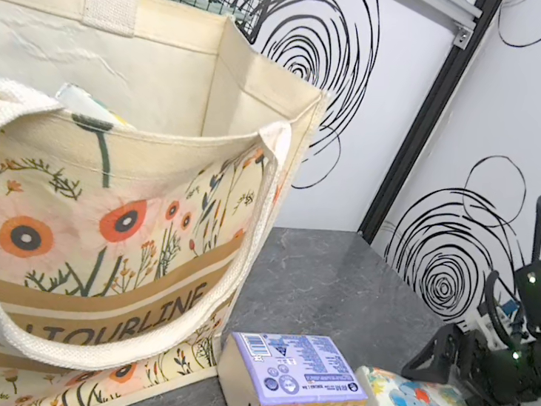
camera to the spot at x=402, y=109 distance pls
[millimetres] Number only.
=> 964
What depth would a depth sensor at the camera report for the spot at x=441, y=87, in millimetres? Number only.
=> 957
For this image, determine the depth of the spot at x=212, y=53. [millimetres] Number only.
=> 475
